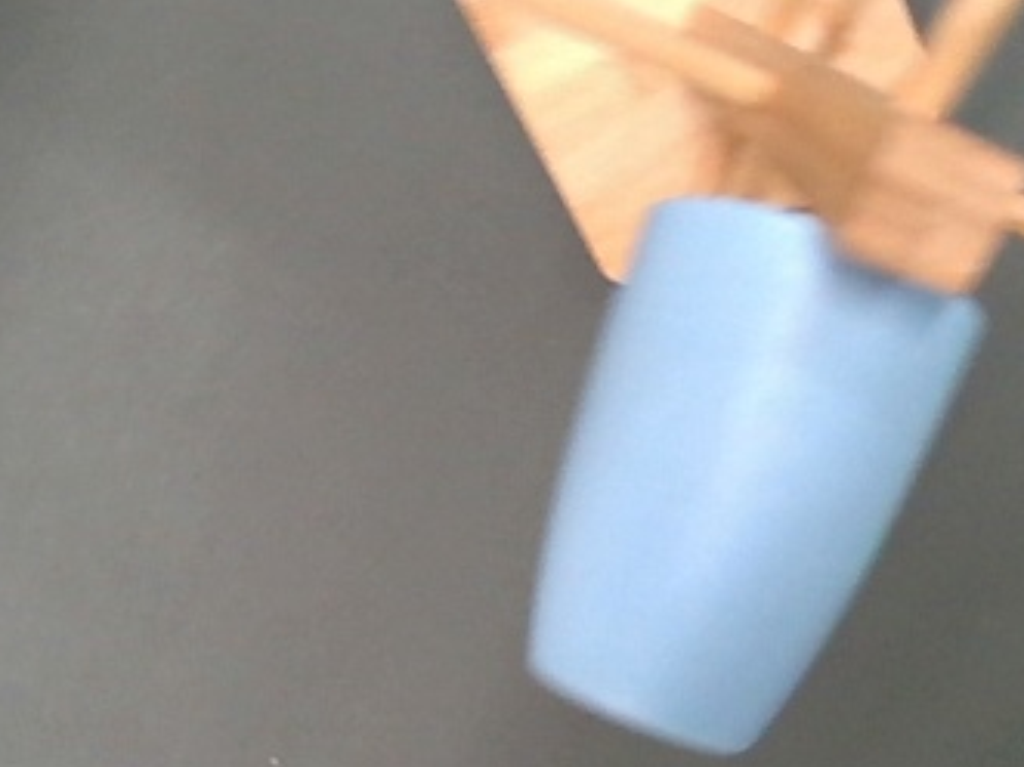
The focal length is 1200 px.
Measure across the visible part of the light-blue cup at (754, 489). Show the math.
Physical size ≈ 7.2 cm
Edges: (578, 405), (877, 548)
Size in the image = √((877 − 578)² + (548 − 405)²) = 331 px
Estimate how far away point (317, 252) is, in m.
0.554
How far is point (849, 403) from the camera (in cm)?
23.6
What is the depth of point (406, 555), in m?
0.619
